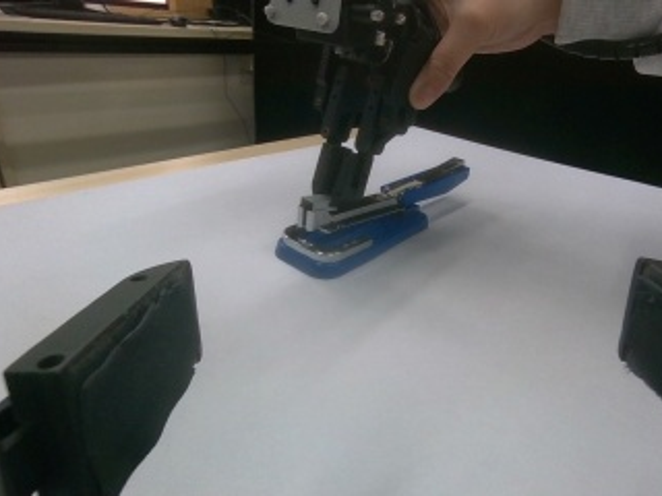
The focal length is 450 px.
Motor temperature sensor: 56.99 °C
Q: Depth to the point at <437, 207>, please. Tell me briefly.
A: Approximately 0.423 m.
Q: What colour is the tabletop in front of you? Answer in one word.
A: White
Q: Is the point at <247, 282> nearer to the camera than the stapler near <369, 226>, or the other way round? Tell me briefly.
A: The point at <247, 282>.
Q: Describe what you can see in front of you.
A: A blue stapler lies open on a white tabletop, and a black gripper held by a person's hand is reaching down to it. Your own dark gripper fingers show at the left and right edges. Behind the table there is a desk on the left and a dark area on the right.
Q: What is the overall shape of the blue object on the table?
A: It is long and narrow, with a rounded end on its base.
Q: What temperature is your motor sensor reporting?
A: 56.99 °C
Q: Can you see whether the point at <172, 83> or the point at <385, 368> is farther from the camera? Tell me briefly.
A: The point at <172, 83>, I'd say.
